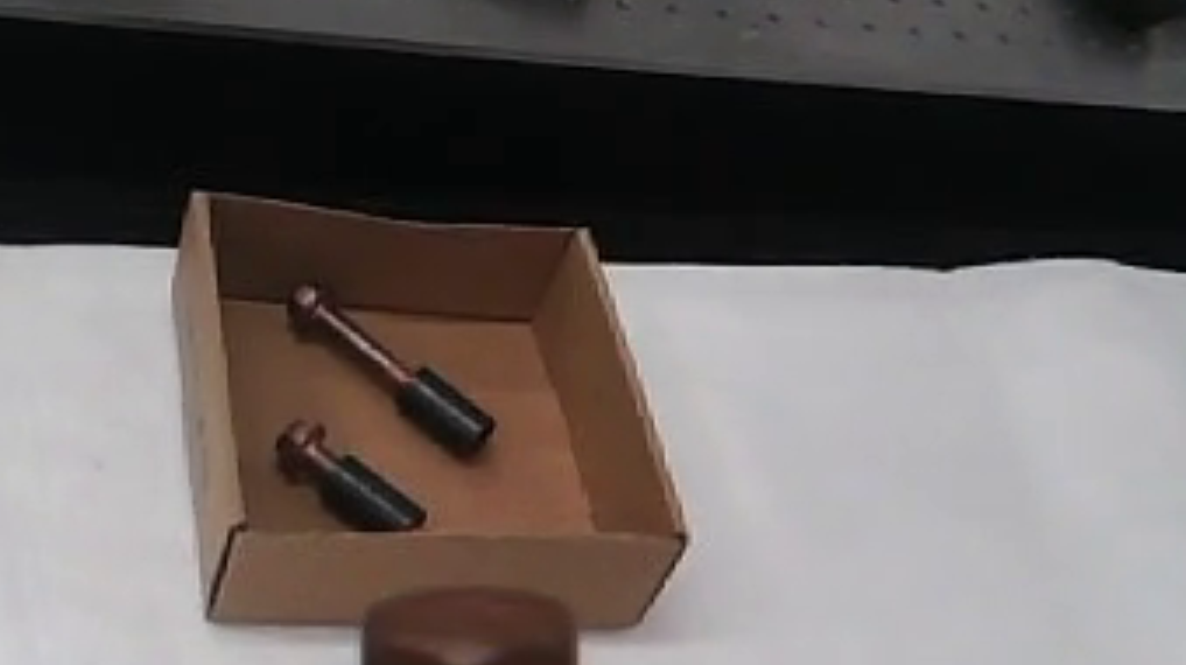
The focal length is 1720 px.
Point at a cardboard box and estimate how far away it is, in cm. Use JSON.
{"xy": [498, 330], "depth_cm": 66.9}
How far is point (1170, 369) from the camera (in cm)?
77.9
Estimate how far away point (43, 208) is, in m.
0.662
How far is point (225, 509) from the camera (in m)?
0.519
